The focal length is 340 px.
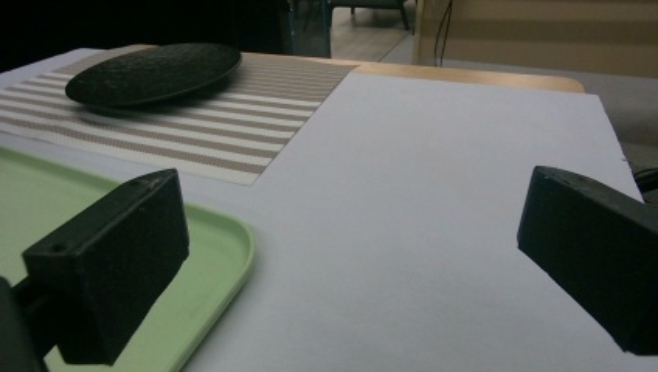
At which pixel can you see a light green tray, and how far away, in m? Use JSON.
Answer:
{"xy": [202, 285], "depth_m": 0.187}

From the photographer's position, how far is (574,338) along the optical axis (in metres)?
0.154

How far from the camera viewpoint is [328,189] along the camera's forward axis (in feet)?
0.829

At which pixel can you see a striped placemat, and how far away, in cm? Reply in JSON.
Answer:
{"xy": [233, 132], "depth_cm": 33.0}

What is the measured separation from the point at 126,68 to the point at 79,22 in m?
0.788

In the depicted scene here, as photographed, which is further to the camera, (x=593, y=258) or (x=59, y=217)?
(x=59, y=217)

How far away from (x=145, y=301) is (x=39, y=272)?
0.021 m

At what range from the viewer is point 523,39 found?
130.9cm

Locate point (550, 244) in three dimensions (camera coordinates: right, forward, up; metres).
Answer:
(0.054, 0.082, -0.014)

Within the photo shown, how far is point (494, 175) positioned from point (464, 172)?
0.82 inches

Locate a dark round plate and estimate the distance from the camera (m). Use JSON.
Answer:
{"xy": [155, 72], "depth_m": 0.455}

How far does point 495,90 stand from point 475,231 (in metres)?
0.227

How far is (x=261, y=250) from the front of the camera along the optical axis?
0.211m

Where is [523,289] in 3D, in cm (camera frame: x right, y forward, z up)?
(10.2, 17.6, -5.4)

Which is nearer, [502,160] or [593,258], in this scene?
[593,258]

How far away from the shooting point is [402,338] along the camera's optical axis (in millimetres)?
160

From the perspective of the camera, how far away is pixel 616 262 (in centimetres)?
6.6

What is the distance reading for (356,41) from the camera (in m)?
2.981

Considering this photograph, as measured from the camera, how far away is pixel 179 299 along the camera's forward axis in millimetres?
181

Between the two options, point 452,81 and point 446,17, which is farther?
point 446,17
